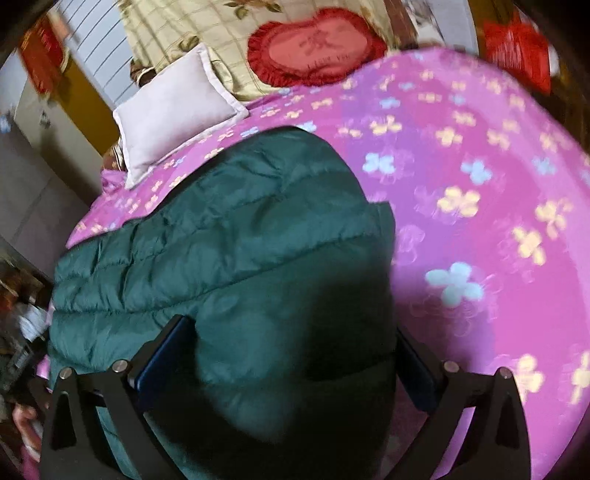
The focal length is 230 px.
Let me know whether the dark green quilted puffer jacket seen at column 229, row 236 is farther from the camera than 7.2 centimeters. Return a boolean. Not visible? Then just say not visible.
true
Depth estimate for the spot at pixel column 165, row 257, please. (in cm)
12.6 centimeters
